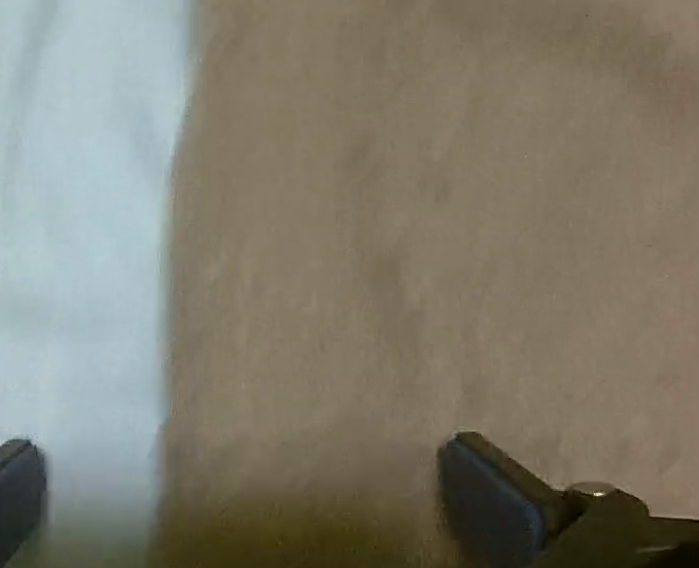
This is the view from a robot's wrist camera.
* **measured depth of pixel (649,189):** 24.0cm.
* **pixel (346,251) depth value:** 18.7cm.
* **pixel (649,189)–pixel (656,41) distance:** 6.8cm.
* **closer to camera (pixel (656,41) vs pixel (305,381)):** Pixel (305,381).
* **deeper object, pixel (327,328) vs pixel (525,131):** Pixel (525,131).
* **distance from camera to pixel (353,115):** 21.2cm.
